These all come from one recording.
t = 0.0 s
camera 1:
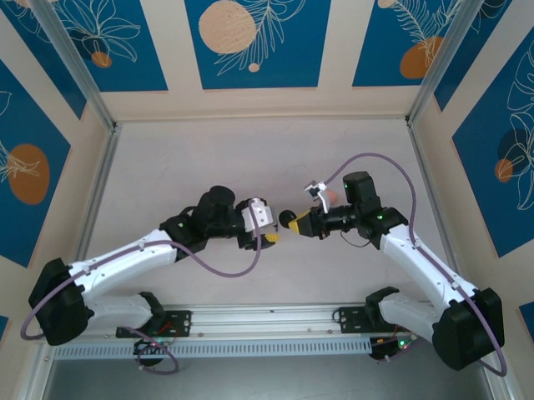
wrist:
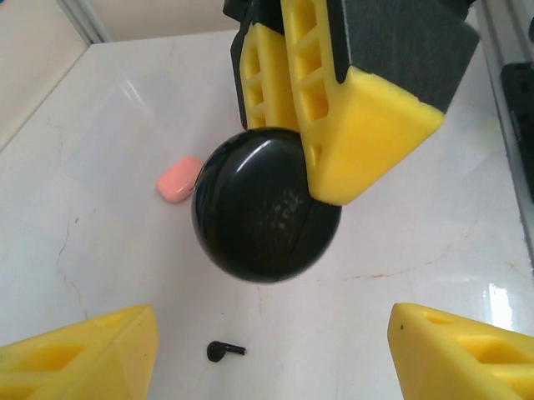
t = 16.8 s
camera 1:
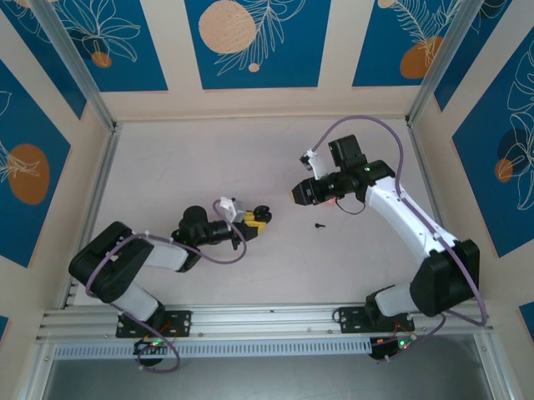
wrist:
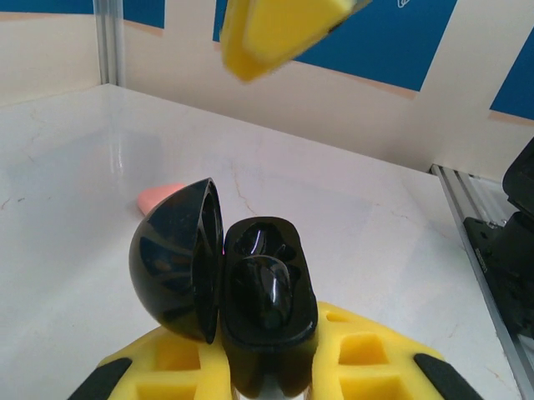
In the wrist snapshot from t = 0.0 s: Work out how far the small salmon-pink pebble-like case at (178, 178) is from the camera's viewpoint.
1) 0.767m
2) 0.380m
2

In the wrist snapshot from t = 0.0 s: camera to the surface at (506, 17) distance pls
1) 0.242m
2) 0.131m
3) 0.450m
3

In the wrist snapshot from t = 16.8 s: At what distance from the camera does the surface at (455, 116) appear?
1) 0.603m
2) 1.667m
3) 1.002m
1

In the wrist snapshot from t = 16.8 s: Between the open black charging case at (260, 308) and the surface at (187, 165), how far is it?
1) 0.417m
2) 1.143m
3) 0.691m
1

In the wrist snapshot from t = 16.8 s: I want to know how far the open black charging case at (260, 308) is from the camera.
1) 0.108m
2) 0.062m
2

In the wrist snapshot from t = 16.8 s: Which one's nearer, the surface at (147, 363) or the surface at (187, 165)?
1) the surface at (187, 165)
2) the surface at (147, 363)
2

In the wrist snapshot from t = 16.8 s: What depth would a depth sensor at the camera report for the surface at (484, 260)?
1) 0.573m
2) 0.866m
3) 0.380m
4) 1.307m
3

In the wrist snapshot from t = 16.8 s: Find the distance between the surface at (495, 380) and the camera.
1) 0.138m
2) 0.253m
2

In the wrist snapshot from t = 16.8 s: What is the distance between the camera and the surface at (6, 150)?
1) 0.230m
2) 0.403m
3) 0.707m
2

